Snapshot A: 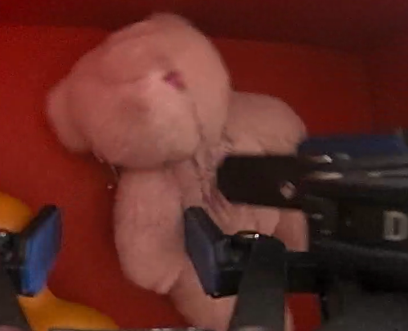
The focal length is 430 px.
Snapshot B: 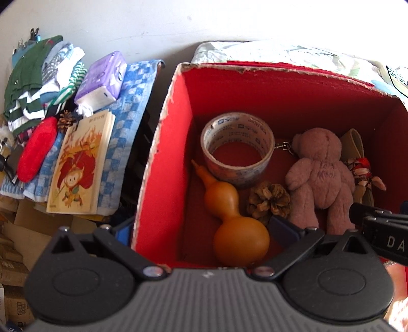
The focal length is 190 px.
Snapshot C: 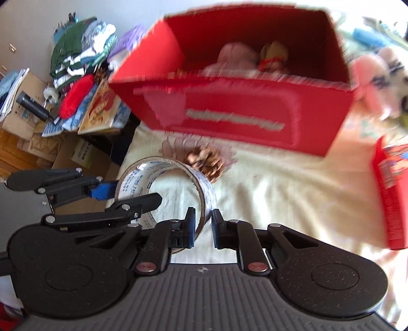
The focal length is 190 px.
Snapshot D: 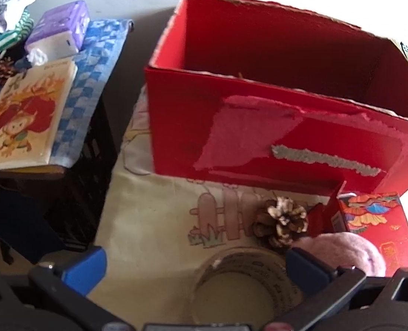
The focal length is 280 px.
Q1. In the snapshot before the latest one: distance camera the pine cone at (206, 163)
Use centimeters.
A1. 23.7 cm

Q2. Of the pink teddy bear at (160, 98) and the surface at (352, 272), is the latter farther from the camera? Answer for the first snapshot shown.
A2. no

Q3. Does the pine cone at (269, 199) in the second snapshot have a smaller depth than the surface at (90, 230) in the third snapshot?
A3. no

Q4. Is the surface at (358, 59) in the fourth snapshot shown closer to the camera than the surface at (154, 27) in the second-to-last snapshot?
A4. no

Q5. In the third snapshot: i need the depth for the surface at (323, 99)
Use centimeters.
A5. 13.6 cm

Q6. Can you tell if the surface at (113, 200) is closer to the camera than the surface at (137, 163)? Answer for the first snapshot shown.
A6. no

